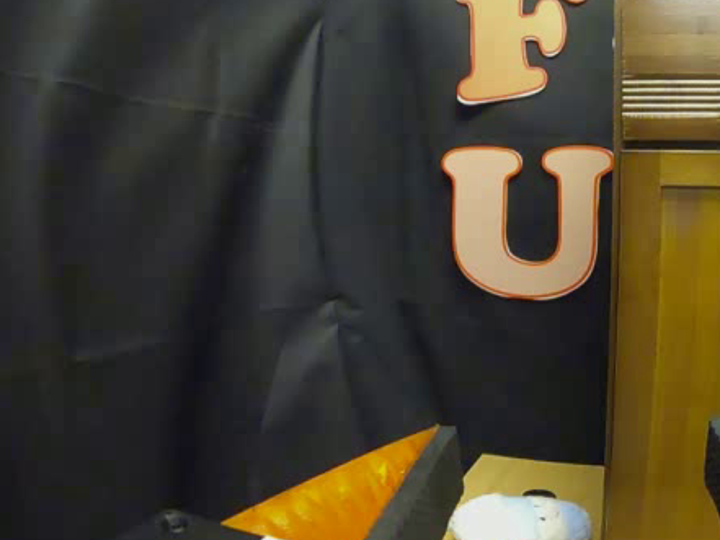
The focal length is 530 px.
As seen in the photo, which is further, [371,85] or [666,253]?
[371,85]

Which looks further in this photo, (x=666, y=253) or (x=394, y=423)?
(x=394, y=423)

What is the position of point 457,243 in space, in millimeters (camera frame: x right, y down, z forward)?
(192, -58, 1010)

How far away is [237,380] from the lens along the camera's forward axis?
38.37 inches

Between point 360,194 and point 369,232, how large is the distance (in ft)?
0.299

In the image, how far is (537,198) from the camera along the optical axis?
89.8cm

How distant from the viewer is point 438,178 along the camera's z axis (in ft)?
3.363

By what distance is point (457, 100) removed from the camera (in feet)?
3.206

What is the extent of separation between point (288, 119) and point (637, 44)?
0.805m

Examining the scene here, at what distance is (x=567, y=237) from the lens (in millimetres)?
875

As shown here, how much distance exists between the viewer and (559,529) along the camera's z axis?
0.605 metres

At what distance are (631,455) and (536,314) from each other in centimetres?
55.9

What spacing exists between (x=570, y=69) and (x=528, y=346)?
24.28 inches

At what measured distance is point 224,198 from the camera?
37.10 inches

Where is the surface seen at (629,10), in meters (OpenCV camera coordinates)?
(0.217, -0.258, 0.356)

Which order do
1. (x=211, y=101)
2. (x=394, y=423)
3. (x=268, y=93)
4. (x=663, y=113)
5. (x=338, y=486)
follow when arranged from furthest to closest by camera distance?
(x=394, y=423)
(x=268, y=93)
(x=211, y=101)
(x=663, y=113)
(x=338, y=486)

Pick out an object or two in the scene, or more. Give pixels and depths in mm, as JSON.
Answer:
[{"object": "white plush toy", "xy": [521, 529], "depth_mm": 611}]

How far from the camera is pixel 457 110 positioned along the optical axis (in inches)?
38.58
